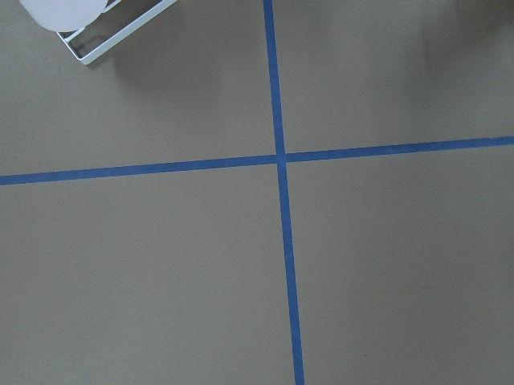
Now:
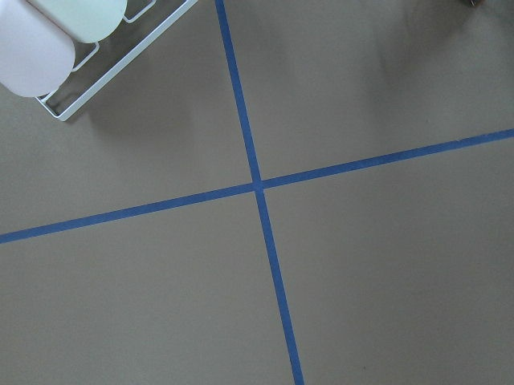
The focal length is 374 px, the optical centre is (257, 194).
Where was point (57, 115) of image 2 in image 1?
[80, 57]
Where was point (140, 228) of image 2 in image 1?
[154, 186]
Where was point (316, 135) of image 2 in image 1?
[348, 113]
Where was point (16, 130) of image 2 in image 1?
[34, 68]
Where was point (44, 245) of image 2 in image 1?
[52, 191]
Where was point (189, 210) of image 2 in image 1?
[206, 175]
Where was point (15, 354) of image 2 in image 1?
[11, 299]
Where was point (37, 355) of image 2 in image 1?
[33, 303]
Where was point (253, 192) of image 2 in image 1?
[275, 165]
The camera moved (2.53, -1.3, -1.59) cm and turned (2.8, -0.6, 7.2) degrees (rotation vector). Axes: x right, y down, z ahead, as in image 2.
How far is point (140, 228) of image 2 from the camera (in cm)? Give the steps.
In image 1: (154, 186)
Lens distortion: small
Without the rotation = (154, 186) rotated by (-2.8, 0.6, -7.2) degrees = (159, 217)
Parallax in x = 159 − 140 = 19 px
Pixels from centre = 159 − 257 = -98 px
Depth = (focal length × move right − pixels from centre × move ahead) ÷ parallax = (374 × 2.53 − (-98) × (-1.59)) ÷ 19 = (946.22 − 155.82) ÷ 19 = 790.4 ÷ 19 = 41.6 cm
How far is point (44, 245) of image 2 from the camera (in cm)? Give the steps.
In image 1: (52, 191)
Lens distortion: small
Without the rotation = (52, 191) rotated by (-2.8, 0.6, -7.2) degrees = (59, 235)
Parallax in x = 59 − 44 = 15 px
Pixels from centre = 59 − 257 = -198 px
Depth = (focal length × move right − pixels from centre × move ahead) ÷ parallax = (374 × 2.53 − (-198) × (-1.59)) ÷ 15 = (946.22 − 314.82) ÷ 15 = 631.4 ÷ 15 = 42.1 cm
